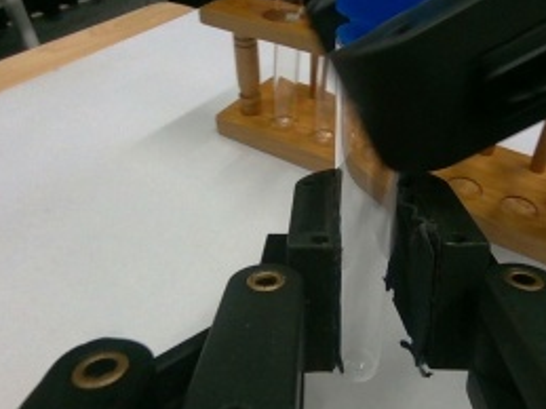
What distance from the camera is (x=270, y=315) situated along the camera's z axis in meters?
0.07

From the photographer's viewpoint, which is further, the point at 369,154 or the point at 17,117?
the point at 17,117

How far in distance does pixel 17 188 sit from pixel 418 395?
24.9 cm

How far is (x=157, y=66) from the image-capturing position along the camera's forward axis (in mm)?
394

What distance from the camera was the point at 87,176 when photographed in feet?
0.95

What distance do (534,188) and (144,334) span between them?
0.21 m

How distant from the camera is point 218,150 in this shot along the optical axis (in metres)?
0.30

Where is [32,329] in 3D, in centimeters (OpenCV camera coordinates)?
(-10.4, 5.5, 21.4)

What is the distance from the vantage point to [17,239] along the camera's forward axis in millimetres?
256

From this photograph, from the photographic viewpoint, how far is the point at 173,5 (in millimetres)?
550

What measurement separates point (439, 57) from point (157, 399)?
2.39 inches

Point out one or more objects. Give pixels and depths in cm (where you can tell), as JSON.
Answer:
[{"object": "clear test tube", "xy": [363, 258]}, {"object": "wooden rack", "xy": [513, 195], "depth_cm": 23.7}]

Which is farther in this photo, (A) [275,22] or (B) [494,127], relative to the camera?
(A) [275,22]

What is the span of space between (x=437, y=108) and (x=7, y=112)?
359mm

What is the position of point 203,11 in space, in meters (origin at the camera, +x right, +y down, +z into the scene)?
(-0.038, -0.108, 0.259)

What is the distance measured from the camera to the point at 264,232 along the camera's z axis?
0.25 m

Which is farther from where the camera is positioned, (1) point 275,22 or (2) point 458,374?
(1) point 275,22

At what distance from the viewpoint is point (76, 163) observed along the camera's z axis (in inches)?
11.84
